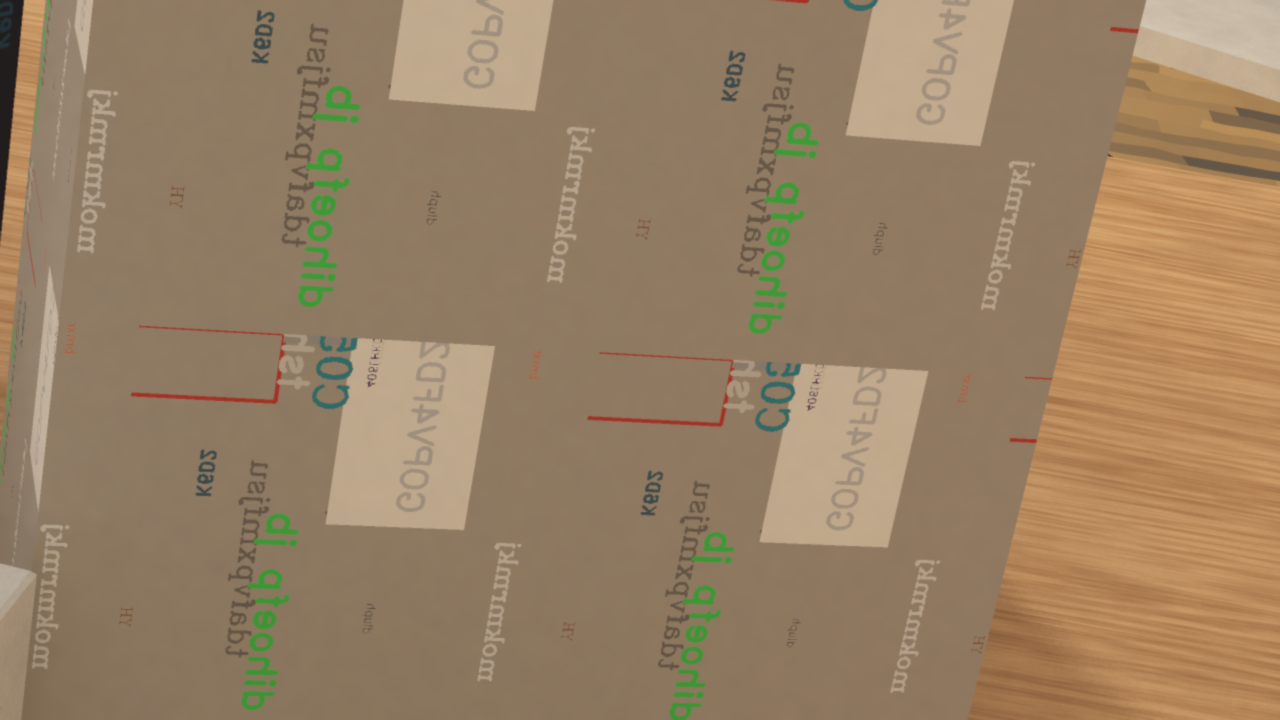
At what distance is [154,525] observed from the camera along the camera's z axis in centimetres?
47.2

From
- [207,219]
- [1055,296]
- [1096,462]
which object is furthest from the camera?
[1096,462]

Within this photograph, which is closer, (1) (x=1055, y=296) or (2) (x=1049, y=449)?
(1) (x=1055, y=296)

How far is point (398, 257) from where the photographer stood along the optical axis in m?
0.461

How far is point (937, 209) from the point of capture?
1.568 ft

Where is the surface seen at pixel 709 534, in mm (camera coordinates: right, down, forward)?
(11, 27, 494)

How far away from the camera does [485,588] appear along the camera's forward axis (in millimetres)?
489

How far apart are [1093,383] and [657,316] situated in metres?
0.323

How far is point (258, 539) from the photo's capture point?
47.7 cm

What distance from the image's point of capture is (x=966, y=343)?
489 mm

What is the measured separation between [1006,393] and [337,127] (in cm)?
11.4

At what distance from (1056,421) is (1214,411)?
0.046 meters

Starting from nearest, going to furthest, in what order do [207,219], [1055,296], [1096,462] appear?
[207,219]
[1055,296]
[1096,462]

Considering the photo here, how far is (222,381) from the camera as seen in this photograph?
1.522 ft

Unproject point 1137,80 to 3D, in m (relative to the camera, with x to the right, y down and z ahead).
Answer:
(0.457, -0.257, 2.978)

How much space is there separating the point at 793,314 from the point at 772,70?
0.039 meters

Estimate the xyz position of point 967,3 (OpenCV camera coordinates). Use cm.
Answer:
(4.7, -5.1, 46.4)

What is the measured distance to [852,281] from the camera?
0.480m

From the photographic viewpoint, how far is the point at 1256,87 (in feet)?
5.201

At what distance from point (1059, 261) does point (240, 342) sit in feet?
0.404

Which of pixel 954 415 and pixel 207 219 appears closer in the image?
pixel 207 219
